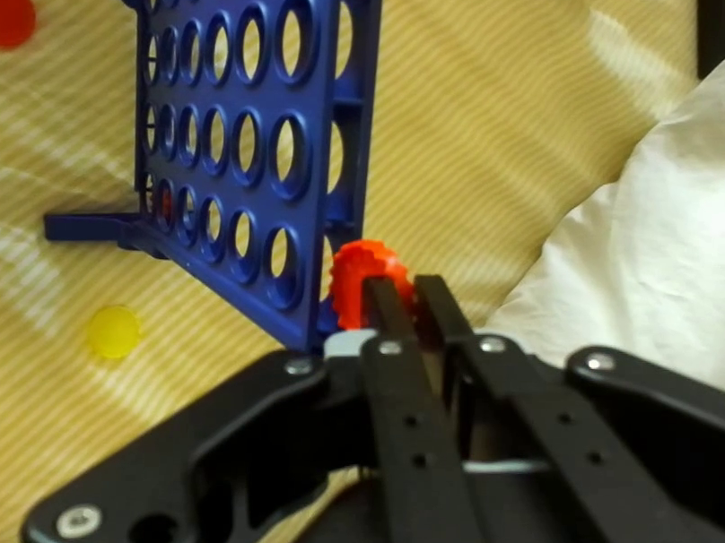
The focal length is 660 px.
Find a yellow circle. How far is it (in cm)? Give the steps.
Position in the image: (114, 325)
Endpoints: (87, 332), (140, 332)
Size in pixels = 140 - 87 = 53 px
Physical size ≈ 3.1 cm
Distance = focal length * physical size / size in pixels = 660 * 3.1 / 53 = 38.6 cm
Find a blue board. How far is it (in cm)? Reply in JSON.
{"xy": [222, 103], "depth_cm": 24.3}
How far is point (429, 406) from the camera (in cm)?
10.1
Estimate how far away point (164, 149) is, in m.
0.31
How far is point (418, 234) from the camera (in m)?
0.49
